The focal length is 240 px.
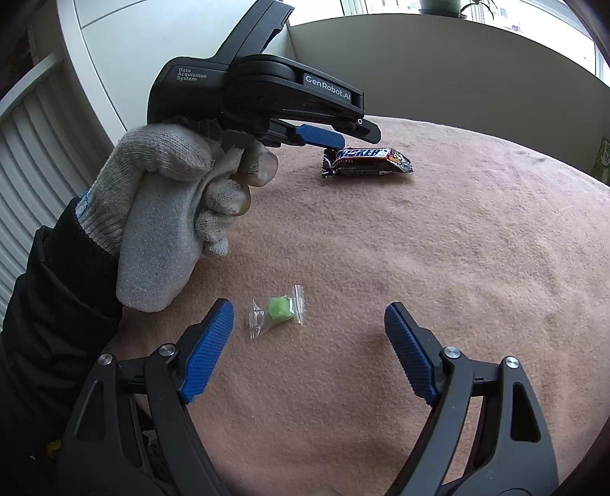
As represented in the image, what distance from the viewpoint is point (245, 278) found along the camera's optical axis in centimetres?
16.5

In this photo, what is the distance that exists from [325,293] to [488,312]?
0.106 metres

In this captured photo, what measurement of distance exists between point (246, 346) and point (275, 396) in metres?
0.037

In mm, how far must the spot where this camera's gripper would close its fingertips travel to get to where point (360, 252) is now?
55

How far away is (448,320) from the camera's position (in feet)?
0.365

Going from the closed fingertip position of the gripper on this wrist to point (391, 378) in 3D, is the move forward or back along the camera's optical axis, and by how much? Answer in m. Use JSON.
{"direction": "back", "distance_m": 0.028}

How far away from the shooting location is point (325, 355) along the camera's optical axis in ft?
0.389

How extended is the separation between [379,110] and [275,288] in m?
0.739

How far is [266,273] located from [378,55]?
0.719 metres

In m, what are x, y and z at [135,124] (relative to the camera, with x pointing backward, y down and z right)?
(-0.331, -0.232, -0.339)

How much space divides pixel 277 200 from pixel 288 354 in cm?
14.1

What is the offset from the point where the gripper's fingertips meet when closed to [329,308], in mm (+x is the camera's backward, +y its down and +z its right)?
(-8, 4, 13)

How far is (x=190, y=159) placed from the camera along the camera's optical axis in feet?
0.345

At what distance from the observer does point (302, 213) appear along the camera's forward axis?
0.649 feet

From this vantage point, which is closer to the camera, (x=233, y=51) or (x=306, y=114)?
(x=233, y=51)

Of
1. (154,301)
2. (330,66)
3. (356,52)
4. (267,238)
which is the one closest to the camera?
(154,301)

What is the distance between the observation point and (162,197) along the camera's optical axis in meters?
0.112

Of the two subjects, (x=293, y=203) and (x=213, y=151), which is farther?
(x=293, y=203)

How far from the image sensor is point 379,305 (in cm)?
13.0

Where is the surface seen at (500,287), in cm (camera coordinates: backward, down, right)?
(-11.2, 3.0, 12.6)

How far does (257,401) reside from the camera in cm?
10.7

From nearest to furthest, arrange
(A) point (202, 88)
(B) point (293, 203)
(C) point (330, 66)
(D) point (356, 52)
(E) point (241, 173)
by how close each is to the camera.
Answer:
(A) point (202, 88) < (E) point (241, 173) < (B) point (293, 203) < (D) point (356, 52) < (C) point (330, 66)

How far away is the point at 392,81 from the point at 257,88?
2.246 feet

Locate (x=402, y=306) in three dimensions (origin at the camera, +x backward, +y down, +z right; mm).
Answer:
(-104, 32, 46)

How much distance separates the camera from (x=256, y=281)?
0.161 meters

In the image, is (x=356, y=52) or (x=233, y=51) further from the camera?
(x=356, y=52)

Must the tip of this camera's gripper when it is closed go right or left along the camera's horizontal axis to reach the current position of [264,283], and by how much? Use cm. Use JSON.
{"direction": "left", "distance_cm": 3.0}
